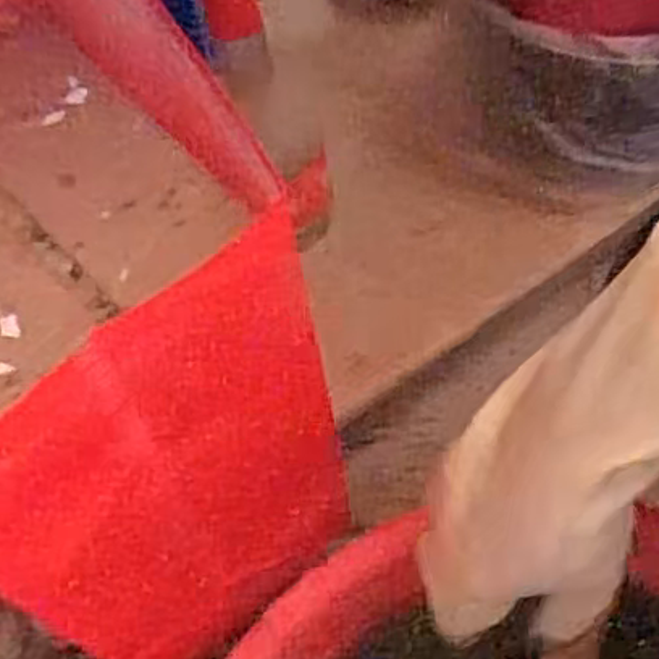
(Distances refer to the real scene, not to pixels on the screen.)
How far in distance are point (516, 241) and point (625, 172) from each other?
3.81 inches

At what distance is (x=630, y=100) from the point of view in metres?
0.660

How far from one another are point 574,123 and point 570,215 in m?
0.094

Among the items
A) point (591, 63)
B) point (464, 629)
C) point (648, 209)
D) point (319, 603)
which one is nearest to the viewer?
point (464, 629)

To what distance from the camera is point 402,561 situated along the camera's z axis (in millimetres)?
579

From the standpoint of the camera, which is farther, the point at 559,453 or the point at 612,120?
the point at 612,120

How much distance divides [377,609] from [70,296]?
307 millimetres

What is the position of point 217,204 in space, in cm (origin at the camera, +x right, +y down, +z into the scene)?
(-4.1, -4.7, 38.5)

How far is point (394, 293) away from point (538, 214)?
12.7 centimetres

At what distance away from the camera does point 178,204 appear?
0.384 m

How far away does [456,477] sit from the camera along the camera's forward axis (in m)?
0.425

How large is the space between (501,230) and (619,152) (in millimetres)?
106

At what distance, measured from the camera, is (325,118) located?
781 mm

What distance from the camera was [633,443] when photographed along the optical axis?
37.8cm

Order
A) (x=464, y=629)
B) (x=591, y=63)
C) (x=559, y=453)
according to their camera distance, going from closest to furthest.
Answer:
(x=559, y=453), (x=464, y=629), (x=591, y=63)

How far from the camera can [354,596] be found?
0.577 m

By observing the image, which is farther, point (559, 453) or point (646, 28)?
point (646, 28)

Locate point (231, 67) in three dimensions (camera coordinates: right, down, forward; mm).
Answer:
(-66, -184, 721)

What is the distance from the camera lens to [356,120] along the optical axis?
78.4 cm

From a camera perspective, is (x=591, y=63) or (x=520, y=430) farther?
(x=591, y=63)

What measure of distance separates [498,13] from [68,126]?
0.343m

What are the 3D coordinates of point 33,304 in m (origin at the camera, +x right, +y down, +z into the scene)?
(-0.105, -0.008, 0.371)

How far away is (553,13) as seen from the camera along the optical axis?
649 mm
